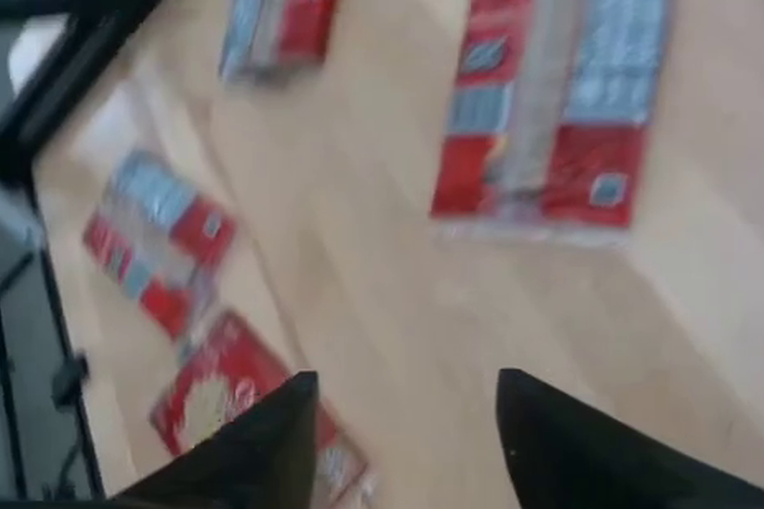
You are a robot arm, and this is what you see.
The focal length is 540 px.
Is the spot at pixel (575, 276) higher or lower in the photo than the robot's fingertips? higher
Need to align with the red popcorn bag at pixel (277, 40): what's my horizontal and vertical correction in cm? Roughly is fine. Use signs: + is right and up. (-7, 10)
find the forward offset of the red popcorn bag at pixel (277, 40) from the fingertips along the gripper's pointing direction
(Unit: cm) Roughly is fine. 33
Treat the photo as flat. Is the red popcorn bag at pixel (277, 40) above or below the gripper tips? above
